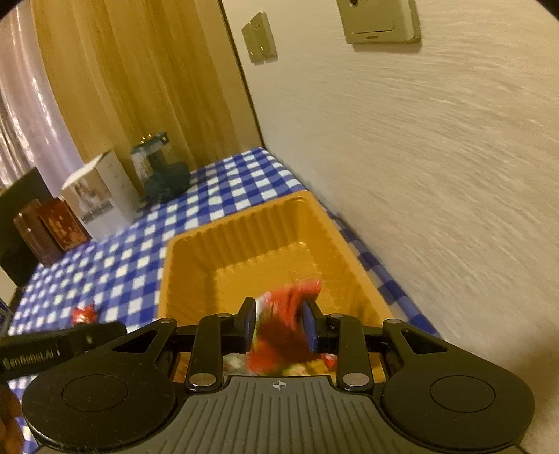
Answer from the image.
Estimate the distance that separates the surface at x=375, y=305 and the surface at x=500, y=235. In millimeters, please. A rough figure will do. Write numbers in words. Answer: one hundred fourteen millimetres
Depth ordering question: the surface at x=375, y=305 in front of the surface at x=178, y=102 relative to the camera? Answer: yep
Depth estimate for the surface at x=303, y=123, please. In millimeters, please. A rough figure will do. Write numbers in words. Answer: three hundred eighty-three millimetres
Distance from the surface at x=303, y=123 to the surface at x=408, y=120? In millimeters, please. A rough figure will do. Write numbers in words. Answer: two hundred forty-four millimetres
Compute the depth of the surface at x=408, y=120 in camera coordinates. In millimeters, please. A rough figure will do. Write numbers in words. Answer: one hundred sixty-six millimetres
